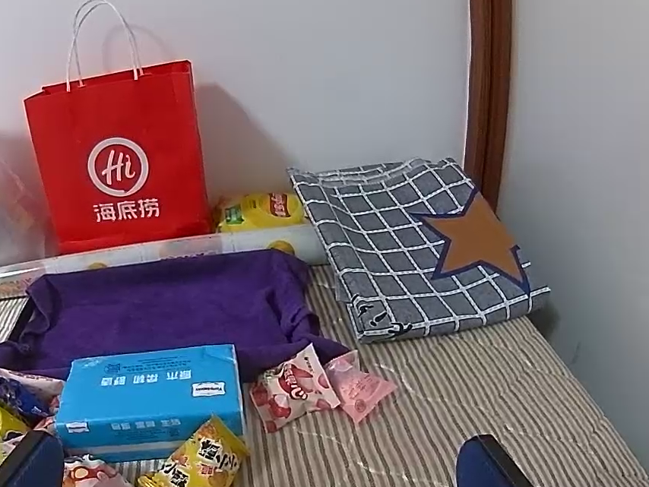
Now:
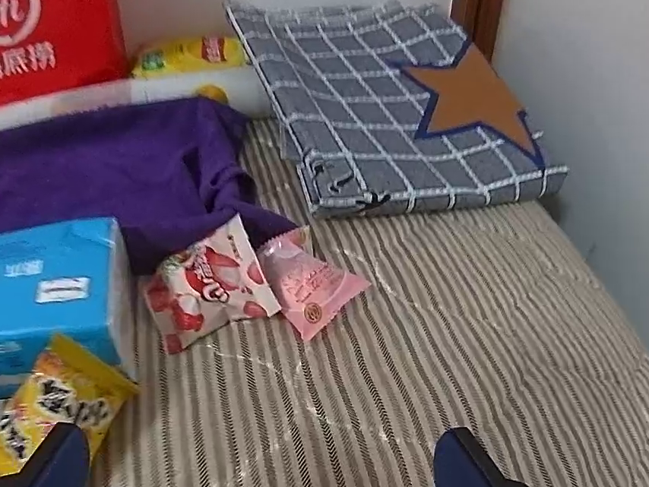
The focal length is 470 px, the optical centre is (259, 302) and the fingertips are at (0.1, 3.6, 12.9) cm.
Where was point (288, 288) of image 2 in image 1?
[344, 390]
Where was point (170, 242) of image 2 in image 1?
[265, 361]
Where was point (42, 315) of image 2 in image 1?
[196, 404]
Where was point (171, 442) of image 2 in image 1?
[273, 484]
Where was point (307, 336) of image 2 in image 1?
[356, 421]
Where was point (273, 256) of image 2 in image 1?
[334, 370]
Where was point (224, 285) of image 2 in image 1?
[304, 389]
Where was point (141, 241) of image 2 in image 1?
[246, 359]
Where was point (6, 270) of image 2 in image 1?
[166, 375]
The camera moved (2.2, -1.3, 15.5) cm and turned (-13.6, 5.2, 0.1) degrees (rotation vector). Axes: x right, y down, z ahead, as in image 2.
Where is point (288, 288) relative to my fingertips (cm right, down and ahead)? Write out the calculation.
Match in image 1: (344, 390)
Lens distortion: too large to triangulate
Depth by eye ≈ 27.4 cm
Right of the camera = (x − centre x) × depth ÷ focal length = (288 − 259) × 27.4 ÷ 470 = 1.7 cm
Down from the camera = (y − centre y) × depth ÷ focal length = (288 − 302) × 27.4 ÷ 470 = -0.8 cm
Offset = (right, down, depth) − fingertips = (1.7, -0.8, 27.4) − (0.1, 3.6, 12.9) = (1.6, -4.4, 14.5) cm
Would the fingertips close on that exact spot? no
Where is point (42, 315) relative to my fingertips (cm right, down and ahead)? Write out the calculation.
Match in image 1: (196, 404)
Lens distortion: too large to triangulate
Depth by eye ≈ 20.6 cm
Right of the camera ≈ -10.3 cm
Down from the camera ≈ 0.6 cm
Offset = (right, down, depth) − fingertips = (-10.3, 0.6, 20.6) − (0.1, 3.6, 12.9) = (-10.4, -3.0, 7.7) cm
Would the fingertips close on that exact spot? no
